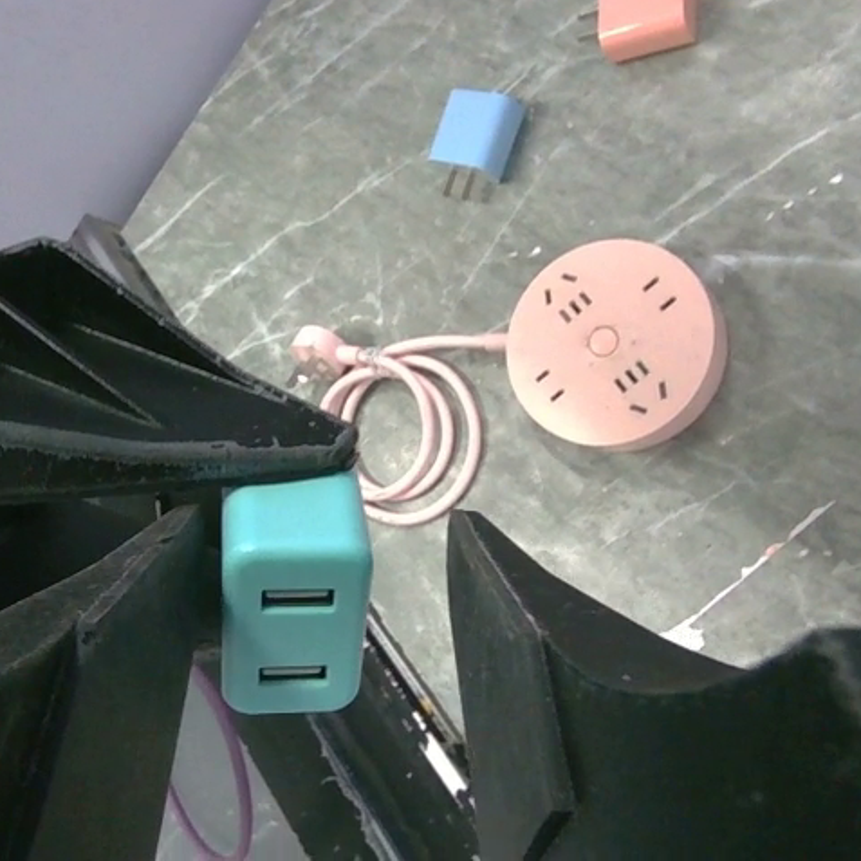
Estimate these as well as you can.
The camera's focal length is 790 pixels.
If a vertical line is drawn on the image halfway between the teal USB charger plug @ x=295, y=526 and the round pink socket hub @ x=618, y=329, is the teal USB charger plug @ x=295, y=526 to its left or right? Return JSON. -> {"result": "left"}
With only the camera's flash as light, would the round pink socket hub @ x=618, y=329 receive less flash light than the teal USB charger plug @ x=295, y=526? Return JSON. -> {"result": "yes"}
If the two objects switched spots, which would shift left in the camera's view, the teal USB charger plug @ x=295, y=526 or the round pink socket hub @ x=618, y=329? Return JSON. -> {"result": "the round pink socket hub"}
